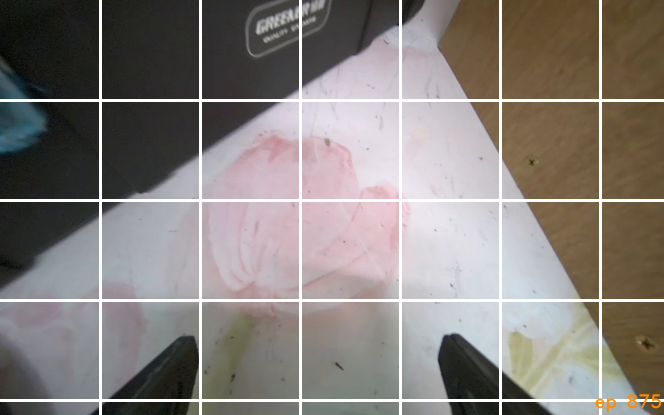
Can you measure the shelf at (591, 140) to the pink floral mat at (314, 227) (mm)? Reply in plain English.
About 147 mm, straight-line.
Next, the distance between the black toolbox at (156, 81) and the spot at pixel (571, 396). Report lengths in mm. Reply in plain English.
It's about 222 mm.
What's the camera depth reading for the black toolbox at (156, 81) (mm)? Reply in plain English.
Roughly 97 mm from the viewpoint.
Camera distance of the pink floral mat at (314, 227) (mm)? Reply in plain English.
That's 141 mm.
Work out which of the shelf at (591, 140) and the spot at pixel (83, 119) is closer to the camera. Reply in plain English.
The spot at pixel (83, 119) is the nearer one.
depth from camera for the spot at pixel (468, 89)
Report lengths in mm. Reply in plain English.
That's 211 mm.
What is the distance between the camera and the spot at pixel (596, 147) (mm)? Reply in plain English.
Roughly 135 mm.
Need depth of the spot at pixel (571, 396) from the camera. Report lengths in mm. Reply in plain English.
It's about 124 mm away.
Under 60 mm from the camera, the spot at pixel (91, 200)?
No.
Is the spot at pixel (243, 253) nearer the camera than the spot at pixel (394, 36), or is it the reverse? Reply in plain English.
The spot at pixel (243, 253) is closest.
